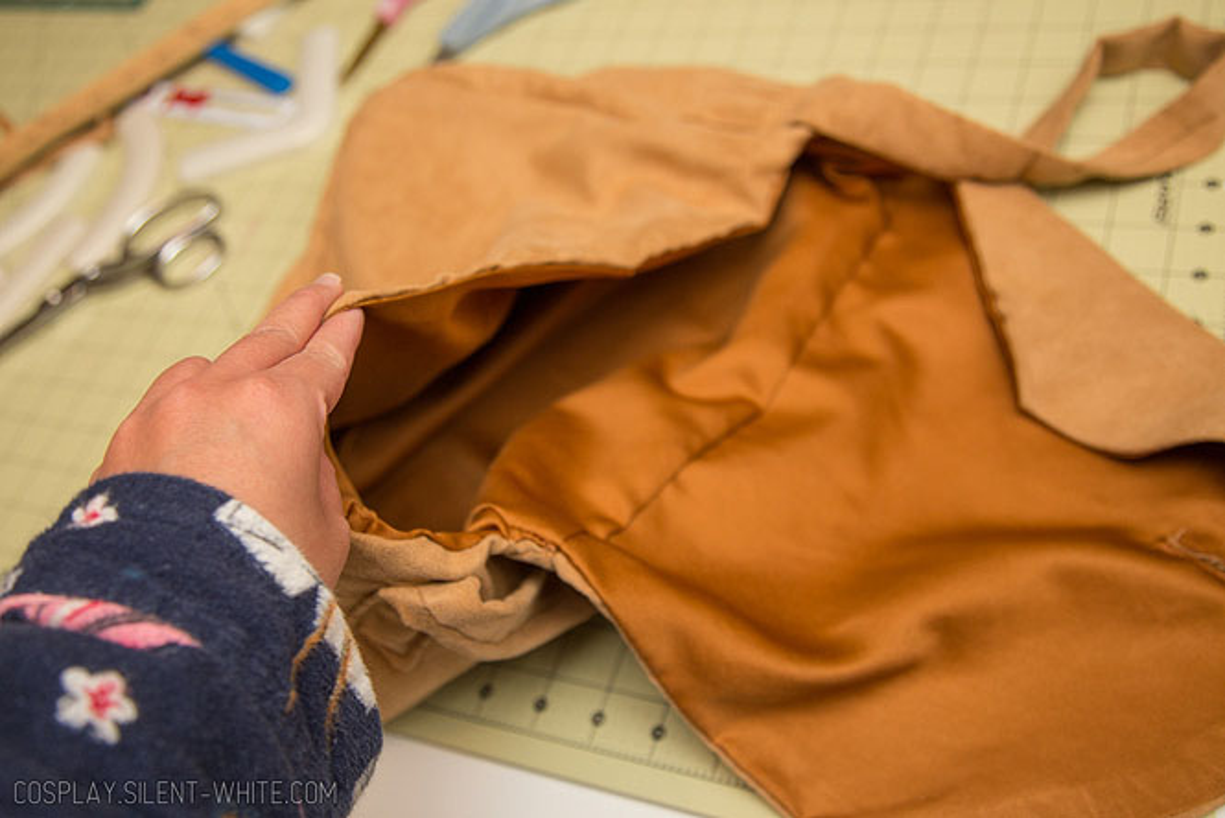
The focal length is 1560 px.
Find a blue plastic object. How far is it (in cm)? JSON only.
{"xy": [249, 67], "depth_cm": 102.3}
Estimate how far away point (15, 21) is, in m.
1.219
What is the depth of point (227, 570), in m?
0.493
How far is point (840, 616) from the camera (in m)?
0.626
